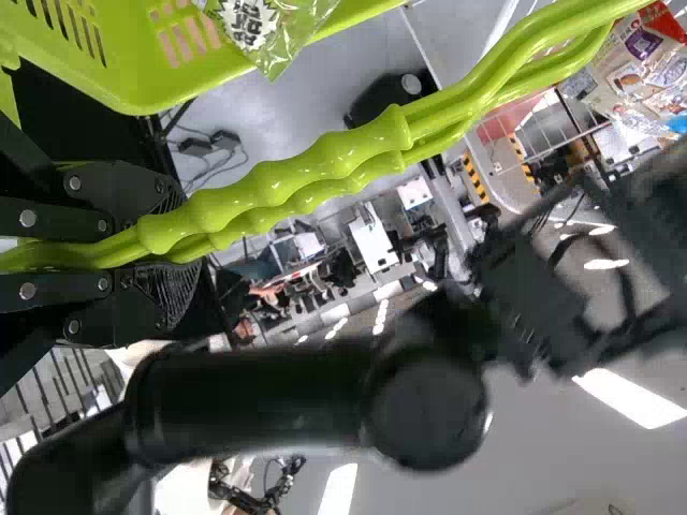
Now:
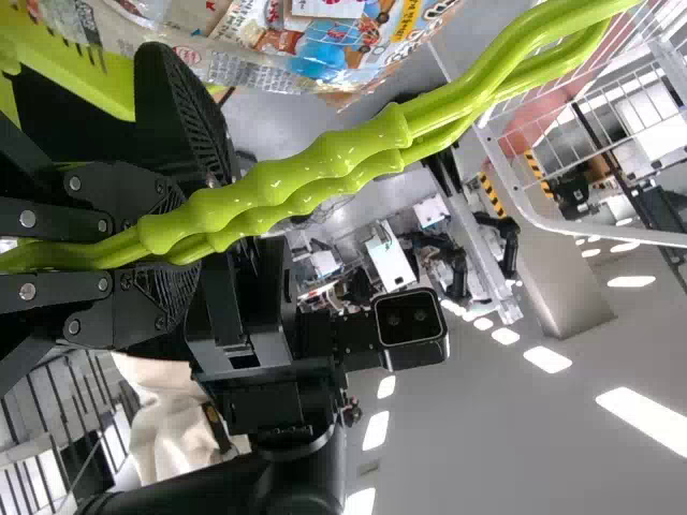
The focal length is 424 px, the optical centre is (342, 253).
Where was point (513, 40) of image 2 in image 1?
moved
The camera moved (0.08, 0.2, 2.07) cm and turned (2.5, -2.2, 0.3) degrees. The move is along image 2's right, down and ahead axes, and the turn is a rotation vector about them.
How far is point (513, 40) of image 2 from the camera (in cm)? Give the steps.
In image 1: it moved, so can't triangulate
Depth by eye ≈ 9.7 cm
